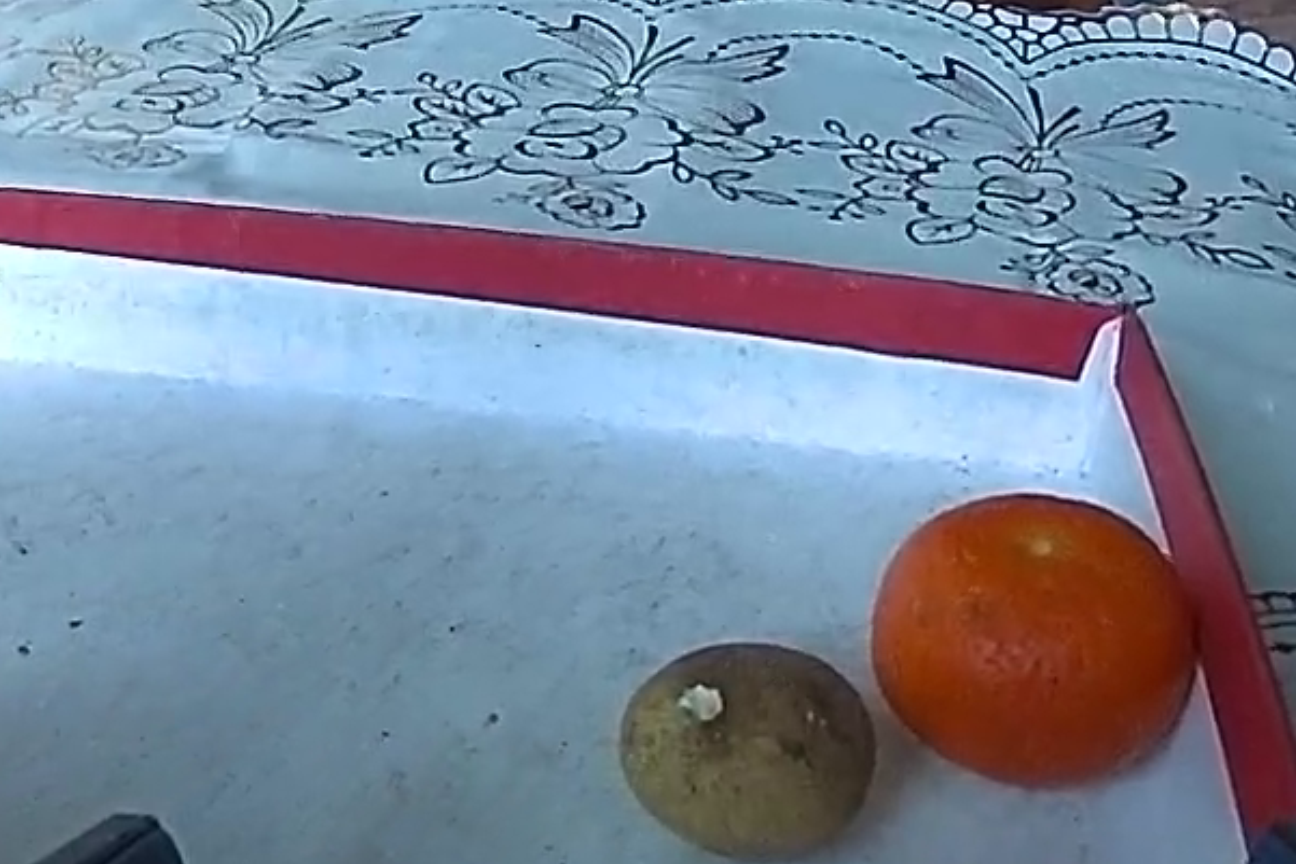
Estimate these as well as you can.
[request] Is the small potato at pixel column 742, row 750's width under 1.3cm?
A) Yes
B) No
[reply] B
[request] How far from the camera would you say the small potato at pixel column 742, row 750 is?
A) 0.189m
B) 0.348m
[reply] A
